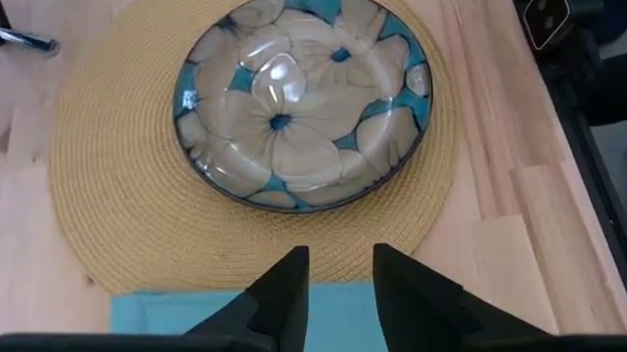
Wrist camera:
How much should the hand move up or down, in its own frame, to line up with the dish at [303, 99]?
0.032 m up

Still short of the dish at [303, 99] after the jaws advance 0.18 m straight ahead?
yes

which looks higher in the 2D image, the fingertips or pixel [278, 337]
the fingertips

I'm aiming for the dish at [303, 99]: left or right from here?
left

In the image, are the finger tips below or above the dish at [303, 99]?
below

